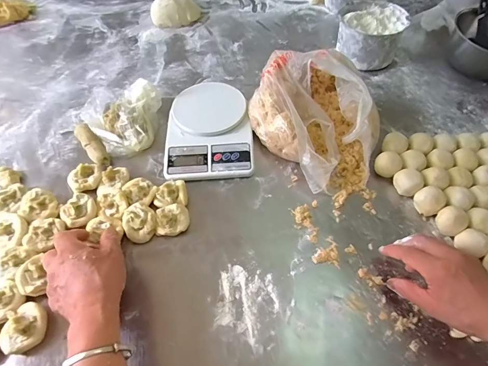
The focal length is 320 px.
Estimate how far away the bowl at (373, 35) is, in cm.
73.3
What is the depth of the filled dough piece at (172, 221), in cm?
48.5
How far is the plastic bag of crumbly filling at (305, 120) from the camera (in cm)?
55.4
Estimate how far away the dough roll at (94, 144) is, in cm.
56.0
